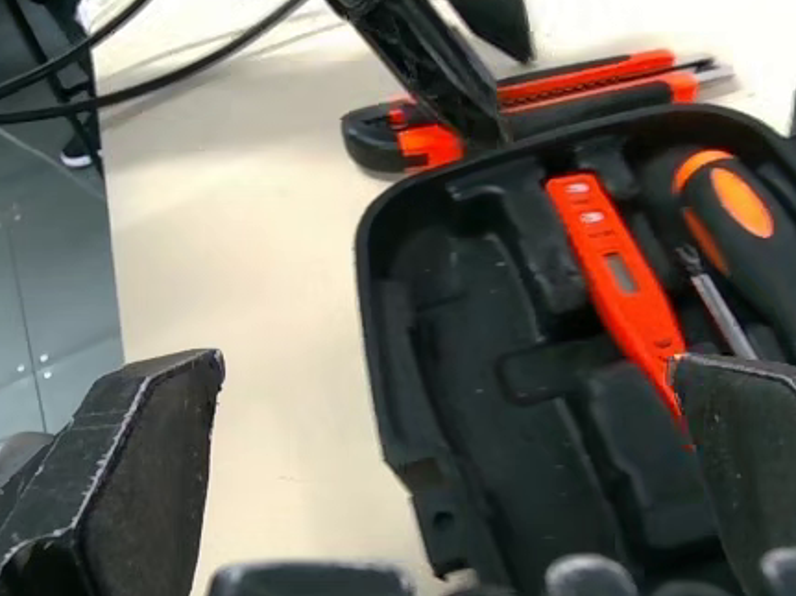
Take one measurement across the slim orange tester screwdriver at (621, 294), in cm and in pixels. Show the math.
Actual size ≈ 2.0 cm
Edge pixels: (597, 308), (655, 277)
Size in pixels = √((655 - 597)² + (308 - 277)²) = 66 px
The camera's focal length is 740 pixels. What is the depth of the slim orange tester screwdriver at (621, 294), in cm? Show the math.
Distance = focal length × actual size / size in pixels = 740 × 2.0 / 66 = 22.4 cm
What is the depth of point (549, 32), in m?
0.320
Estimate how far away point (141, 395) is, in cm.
7.3
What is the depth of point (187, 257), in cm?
28.2
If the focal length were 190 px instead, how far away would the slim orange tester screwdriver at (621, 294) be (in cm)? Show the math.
Distance = focal length × actual size / size in pixels = 190 × 2.0 / 66 = 5.8 cm
